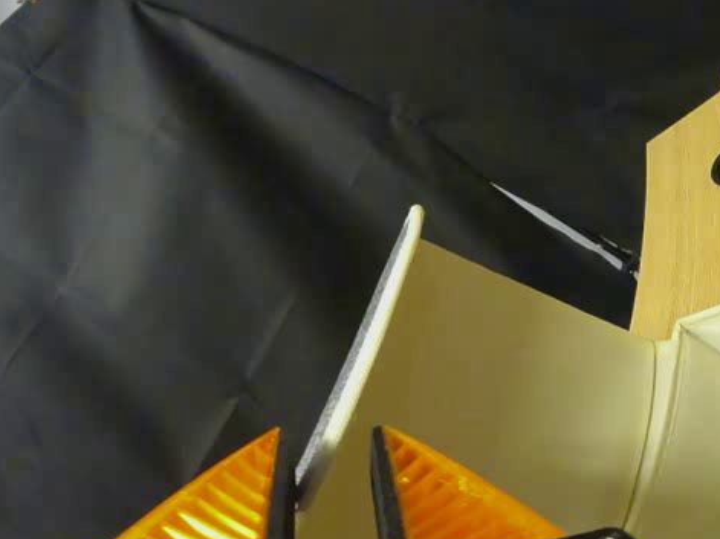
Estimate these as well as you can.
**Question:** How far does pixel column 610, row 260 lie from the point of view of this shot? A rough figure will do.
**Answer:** approx. 0.88 metres

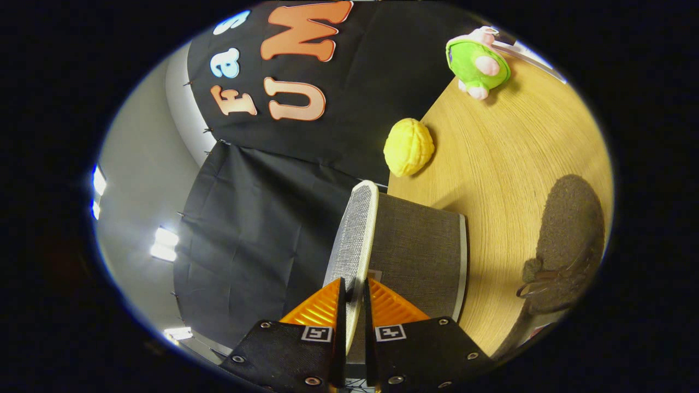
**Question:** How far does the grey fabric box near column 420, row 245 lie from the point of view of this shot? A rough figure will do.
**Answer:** approx. 0.19 metres

